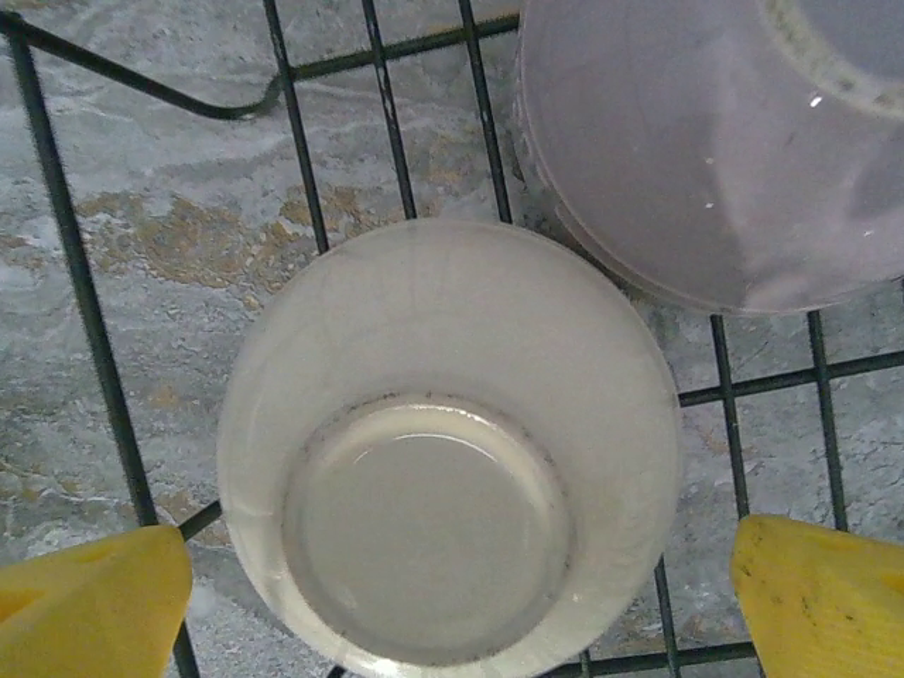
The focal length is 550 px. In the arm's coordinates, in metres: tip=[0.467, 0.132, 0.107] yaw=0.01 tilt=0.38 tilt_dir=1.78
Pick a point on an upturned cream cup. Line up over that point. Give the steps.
Upturned cream cup: pixel (449, 452)
Where the gripper would land: (460, 548)
Gap right in the image ≈ -0.001 m
Gap up in the image ≈ 0.018 m
Image right, in the arm's axes = (cos(yaw), sin(yaw)) = (cos(0.01), sin(0.01)) = (1.000, 0.010)
Image up, in the arm's axes = (-sin(yaw), cos(yaw)) = (-0.010, 1.000)
Move = gap right × image right + gap up × image up = -0.001 × (1.000, 0.010) + 0.018 × (-0.010, 1.000) = (-0.001, 0.018) m
New position = tip + move = (0.467, 0.132) + (-0.001, 0.018) = (0.466, 0.150) m
Length of the move = √((-0.001)² + 0.018²) = 0.018 m
Lined up to begin with (within 0.02 m)? 0.018 < 0.02, so yes
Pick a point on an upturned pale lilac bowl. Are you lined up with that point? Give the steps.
Upturned pale lilac bowl: pixel (706, 157)
Where the gripper would land: (460, 548)
Gap right in the image ≈ 0.044 m
Gap up in the image ≈ 0.066 m
Image right, in the arm's axes = (cos(yaw), sin(yaw)) = (cos(0.01), sin(0.01)) = (1.000, 0.010)
Image up, in the arm's axes = (-sin(yaw), cos(yaw)) = (-0.010, 1.000)
Move = gap right × image right + gap up × image up = 0.044 × (1.000, 0.010) + 0.066 × (-0.010, 1.000) = (0.043, 0.066) m
New position = tip + move = (0.467, 0.132) + (0.043, 0.066) = (0.510, 0.198) m
Length of the move = √(0.043² + 0.066²) = 0.079 m
Lined up (within 0.02 m)? 0.079 ≥ 0.02, so no
